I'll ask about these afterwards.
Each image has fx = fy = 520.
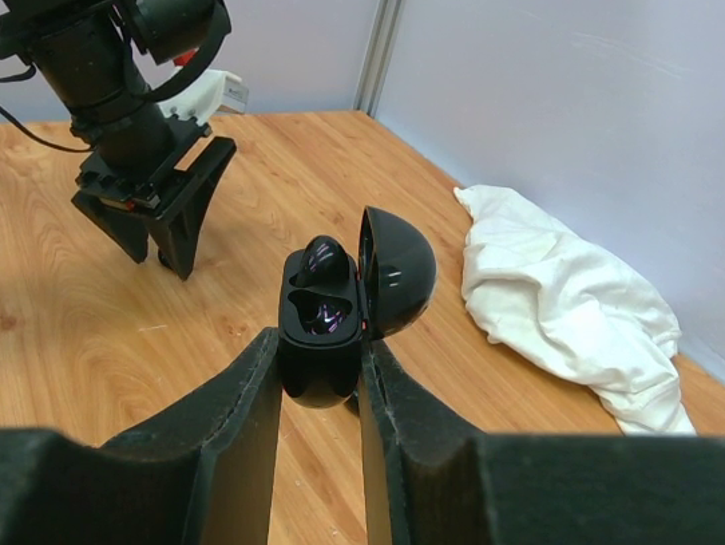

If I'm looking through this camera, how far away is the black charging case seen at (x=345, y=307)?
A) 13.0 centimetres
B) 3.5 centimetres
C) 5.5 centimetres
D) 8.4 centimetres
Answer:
A
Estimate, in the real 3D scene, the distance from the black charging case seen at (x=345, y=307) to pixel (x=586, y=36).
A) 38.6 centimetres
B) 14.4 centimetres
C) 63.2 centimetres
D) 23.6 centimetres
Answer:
C
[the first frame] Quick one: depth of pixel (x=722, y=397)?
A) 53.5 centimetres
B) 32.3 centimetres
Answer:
A
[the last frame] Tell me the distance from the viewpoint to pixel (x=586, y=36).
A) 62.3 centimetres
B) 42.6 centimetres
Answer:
A
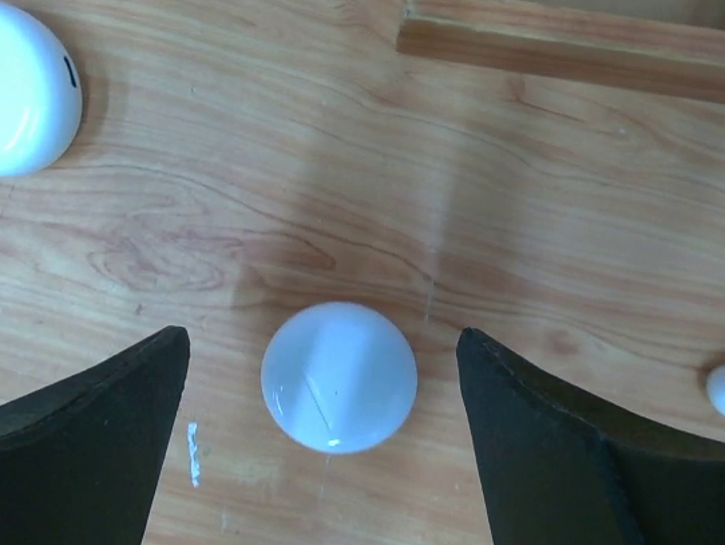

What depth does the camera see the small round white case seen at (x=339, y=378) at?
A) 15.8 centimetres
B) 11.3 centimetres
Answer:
A
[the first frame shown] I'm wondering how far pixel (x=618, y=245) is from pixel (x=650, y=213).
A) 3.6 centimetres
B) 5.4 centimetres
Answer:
B
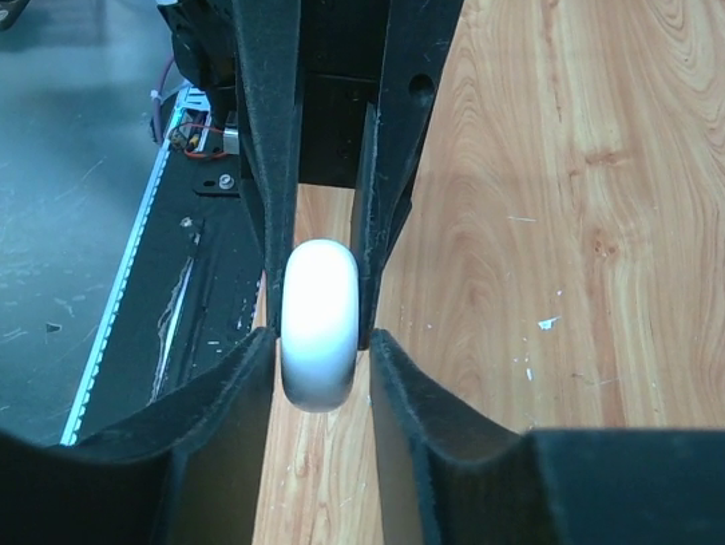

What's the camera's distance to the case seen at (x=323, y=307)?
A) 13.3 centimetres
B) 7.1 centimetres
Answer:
A
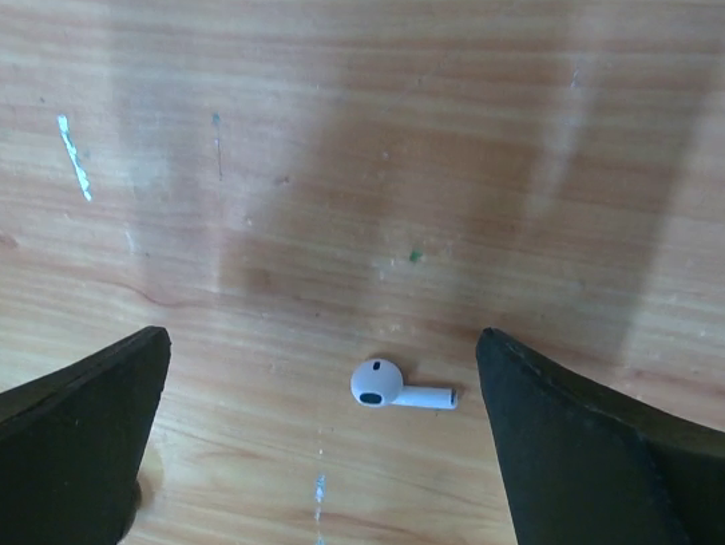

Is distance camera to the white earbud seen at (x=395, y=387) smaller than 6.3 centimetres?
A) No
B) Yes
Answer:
A
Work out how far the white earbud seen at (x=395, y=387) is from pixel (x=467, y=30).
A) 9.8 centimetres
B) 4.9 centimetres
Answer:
A
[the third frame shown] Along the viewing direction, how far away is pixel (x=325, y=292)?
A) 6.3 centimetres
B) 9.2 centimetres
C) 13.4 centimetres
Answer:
C
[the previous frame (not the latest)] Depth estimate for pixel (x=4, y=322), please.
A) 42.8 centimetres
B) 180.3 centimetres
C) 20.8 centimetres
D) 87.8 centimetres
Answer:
A
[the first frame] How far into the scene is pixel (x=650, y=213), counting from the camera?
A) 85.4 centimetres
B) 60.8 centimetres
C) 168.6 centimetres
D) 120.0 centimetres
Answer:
B
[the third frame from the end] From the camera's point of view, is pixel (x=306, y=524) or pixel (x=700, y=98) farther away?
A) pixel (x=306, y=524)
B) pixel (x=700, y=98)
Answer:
A
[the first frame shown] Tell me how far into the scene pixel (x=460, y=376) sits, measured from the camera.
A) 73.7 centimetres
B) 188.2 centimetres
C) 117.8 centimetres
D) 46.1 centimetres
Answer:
D
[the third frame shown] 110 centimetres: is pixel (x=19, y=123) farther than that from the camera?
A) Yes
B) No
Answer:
B
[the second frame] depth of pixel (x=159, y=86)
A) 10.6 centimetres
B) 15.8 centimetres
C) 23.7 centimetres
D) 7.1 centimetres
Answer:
B
